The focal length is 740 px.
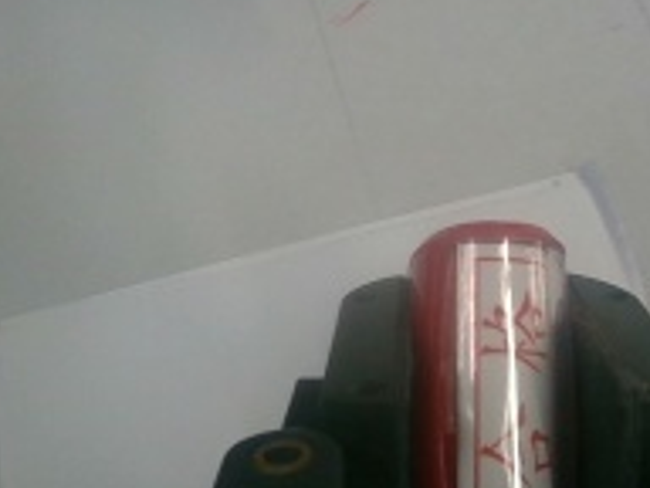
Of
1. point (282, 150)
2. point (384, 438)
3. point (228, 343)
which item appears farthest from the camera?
point (282, 150)

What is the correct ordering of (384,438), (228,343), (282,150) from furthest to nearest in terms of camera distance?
(282,150)
(228,343)
(384,438)

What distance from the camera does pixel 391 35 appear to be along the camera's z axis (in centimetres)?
21.0

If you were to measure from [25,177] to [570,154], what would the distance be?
14.1 cm

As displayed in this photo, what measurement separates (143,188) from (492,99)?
0.094 meters

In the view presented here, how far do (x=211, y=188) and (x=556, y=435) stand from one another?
5.10 inches

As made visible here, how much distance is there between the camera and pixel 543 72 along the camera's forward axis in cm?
20.2

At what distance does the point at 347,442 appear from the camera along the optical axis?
0.075m

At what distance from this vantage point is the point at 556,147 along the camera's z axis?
0.630ft

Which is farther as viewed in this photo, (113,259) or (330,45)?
(330,45)

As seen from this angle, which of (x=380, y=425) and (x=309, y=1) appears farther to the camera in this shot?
(x=309, y=1)

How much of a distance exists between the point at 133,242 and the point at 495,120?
0.099 metres

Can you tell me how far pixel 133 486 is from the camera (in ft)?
0.539

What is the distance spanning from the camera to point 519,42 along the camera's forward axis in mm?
206

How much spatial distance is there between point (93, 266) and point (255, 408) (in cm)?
5.5

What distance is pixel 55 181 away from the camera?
0.198 metres

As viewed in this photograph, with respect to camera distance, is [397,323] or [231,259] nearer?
[397,323]

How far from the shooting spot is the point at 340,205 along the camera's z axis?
190 millimetres

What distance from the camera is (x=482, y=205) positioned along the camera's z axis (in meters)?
0.185

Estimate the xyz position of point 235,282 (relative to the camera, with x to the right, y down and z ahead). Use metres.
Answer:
(-0.021, 0.010, 0.182)

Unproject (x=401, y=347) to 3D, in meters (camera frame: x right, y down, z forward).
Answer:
(0.009, 0.012, 0.086)

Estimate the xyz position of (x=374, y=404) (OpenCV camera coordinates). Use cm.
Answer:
(0.5, 1.7, 7.5)

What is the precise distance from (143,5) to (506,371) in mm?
173
